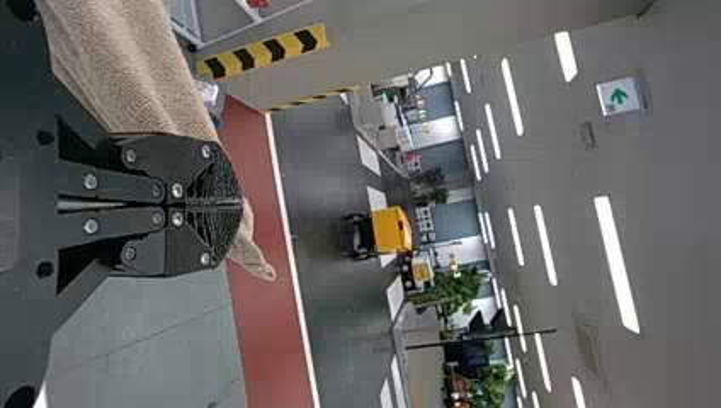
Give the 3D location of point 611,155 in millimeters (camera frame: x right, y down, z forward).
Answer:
(2055, -393, 3069)

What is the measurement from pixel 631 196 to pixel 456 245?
1009.1 cm

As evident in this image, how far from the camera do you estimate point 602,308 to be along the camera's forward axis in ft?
12.928

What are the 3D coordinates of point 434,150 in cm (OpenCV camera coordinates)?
(239.1, -182.2, 1293.5)

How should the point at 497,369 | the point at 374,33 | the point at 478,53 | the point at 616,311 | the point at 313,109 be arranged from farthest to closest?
the point at 497,369 → the point at 313,109 → the point at 616,311 → the point at 478,53 → the point at 374,33

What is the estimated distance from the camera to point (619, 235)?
3.194 m

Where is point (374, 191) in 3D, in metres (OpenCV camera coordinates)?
(0.172, -0.220, 7.253)

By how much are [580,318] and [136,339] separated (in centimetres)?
503.2

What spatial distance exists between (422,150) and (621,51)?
10.461 m

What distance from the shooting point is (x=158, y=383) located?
4.739 feet

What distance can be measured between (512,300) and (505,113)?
5.453 m

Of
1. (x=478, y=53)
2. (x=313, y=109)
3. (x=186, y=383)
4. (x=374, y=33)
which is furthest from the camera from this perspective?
(x=313, y=109)

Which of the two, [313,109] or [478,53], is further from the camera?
[313,109]

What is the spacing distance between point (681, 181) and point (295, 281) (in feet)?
8.823

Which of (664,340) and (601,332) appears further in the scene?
(601,332)

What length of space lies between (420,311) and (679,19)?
7.829 meters

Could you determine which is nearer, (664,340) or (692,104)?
(692,104)

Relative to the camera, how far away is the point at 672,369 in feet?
9.170

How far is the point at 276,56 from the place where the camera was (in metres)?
2.061

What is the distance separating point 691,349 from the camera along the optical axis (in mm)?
2519

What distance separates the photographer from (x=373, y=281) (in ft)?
18.328

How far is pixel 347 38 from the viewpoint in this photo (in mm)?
2025

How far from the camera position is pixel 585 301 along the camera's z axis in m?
4.426
